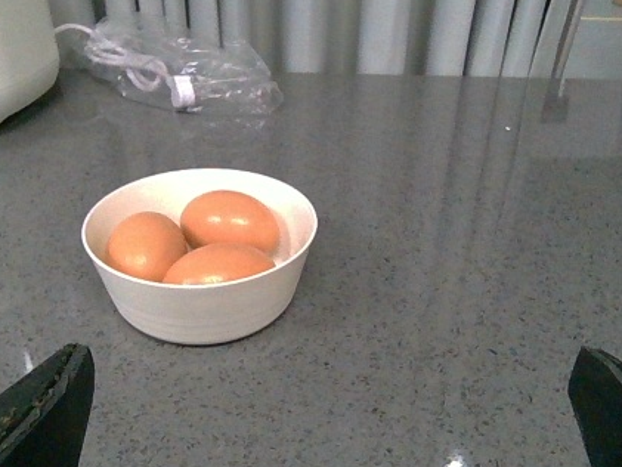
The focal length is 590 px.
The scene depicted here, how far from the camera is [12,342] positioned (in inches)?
11.12

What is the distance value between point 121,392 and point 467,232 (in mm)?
242

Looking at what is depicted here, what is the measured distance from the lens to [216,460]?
0.23 metres

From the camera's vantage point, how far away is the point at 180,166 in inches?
18.46

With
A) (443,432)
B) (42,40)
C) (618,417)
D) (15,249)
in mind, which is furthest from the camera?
(42,40)

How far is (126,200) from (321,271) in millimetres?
119

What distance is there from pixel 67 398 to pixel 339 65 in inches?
27.24

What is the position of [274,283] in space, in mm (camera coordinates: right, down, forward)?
(-17, 23, 269)

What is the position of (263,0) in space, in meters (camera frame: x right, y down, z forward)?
(-0.056, -0.273, 0.684)

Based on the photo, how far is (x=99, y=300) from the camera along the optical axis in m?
0.31

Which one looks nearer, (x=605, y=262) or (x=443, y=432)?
(x=443, y=432)

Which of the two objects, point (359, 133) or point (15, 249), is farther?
point (359, 133)

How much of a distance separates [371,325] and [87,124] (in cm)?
36.4

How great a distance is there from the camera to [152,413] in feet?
0.82

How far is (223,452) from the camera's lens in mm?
233

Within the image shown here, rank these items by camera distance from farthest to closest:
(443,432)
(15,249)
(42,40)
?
(42,40)
(15,249)
(443,432)

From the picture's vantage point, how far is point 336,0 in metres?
0.69

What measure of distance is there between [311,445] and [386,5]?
56.7 cm

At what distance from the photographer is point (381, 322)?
12.13 inches

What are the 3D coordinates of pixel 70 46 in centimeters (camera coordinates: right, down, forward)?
(-28.2, -21.9, 67.0)

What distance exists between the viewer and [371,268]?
13.84 inches

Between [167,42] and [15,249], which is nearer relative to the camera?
[15,249]

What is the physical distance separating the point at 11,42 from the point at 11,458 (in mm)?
496
